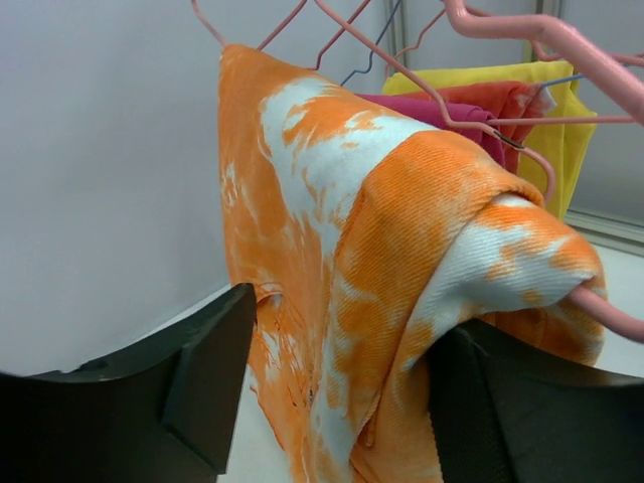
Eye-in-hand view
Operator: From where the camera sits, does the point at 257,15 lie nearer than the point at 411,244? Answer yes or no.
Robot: No
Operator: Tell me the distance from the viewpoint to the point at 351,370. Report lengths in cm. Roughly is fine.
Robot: 11 centimeters
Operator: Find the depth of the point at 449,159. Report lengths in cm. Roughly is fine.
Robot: 9 centimeters
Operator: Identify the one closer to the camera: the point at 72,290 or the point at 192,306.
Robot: The point at 72,290
